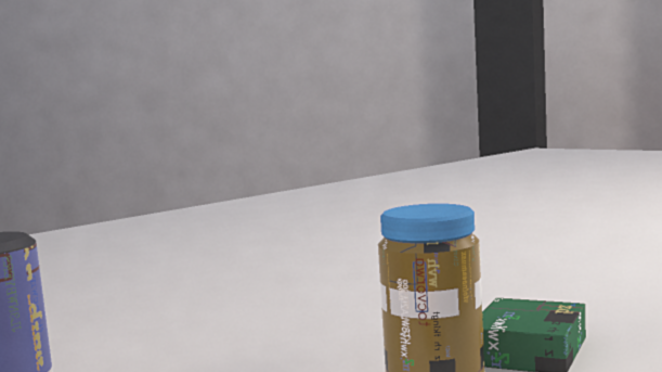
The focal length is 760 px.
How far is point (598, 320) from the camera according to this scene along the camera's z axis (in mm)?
616

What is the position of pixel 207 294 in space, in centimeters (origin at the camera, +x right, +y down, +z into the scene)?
(-12.8, 11.3, 79.6)

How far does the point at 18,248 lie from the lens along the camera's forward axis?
410 millimetres

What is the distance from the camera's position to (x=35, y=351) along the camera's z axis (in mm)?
419

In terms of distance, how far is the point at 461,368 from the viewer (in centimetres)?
45.2

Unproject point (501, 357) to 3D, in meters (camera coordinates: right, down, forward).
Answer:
(0.120, 0.121, 0.527)

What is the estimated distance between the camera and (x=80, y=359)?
24.52 inches

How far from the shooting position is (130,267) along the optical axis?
0.954 meters

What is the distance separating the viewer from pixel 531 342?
51.5 centimetres

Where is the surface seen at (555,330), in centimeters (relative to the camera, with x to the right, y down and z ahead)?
(15.6, 10.0, 51.6)

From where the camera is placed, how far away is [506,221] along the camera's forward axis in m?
1.077

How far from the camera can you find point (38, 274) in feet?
1.400
